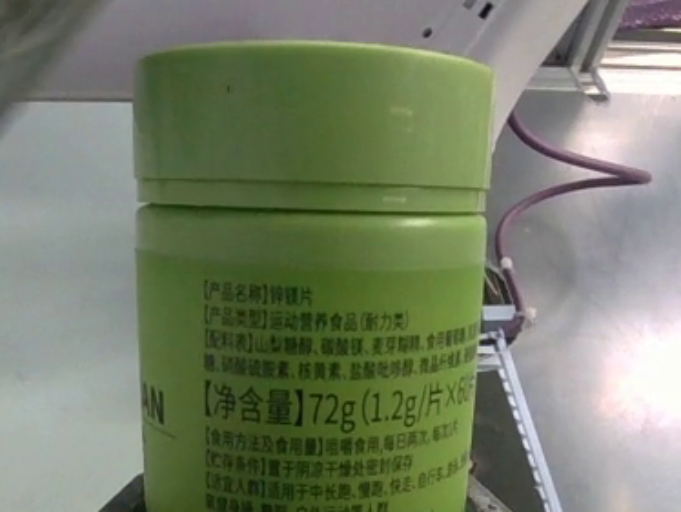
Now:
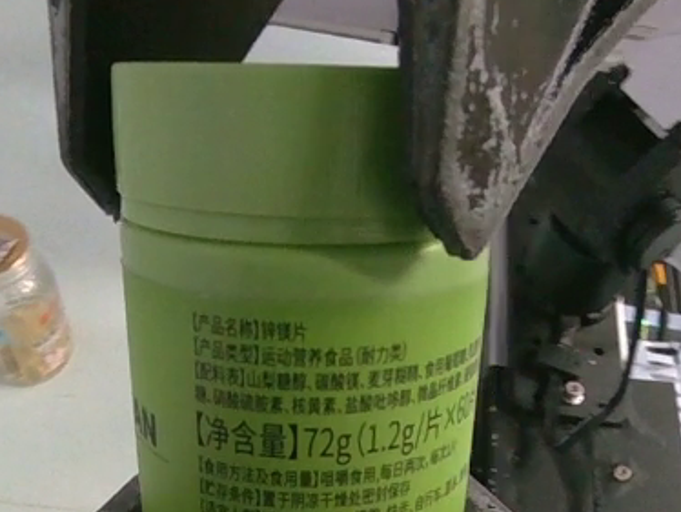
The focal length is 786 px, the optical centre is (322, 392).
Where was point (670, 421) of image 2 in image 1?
[501, 406]
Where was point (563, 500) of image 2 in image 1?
hidden
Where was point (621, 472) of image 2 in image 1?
hidden
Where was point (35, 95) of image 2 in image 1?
out of view
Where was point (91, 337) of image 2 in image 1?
out of view
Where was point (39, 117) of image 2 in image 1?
out of view
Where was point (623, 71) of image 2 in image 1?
hidden
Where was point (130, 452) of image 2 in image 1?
out of view
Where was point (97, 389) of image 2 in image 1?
out of view
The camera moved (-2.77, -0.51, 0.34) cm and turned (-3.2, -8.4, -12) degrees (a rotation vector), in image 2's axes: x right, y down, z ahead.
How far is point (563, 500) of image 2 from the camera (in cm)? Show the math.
In image 1: hidden, so can't triangulate
Depth by eye: about 44.2 cm
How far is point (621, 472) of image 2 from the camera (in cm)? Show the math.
In image 1: hidden, so can't triangulate
Depth by eye: about 45.1 cm
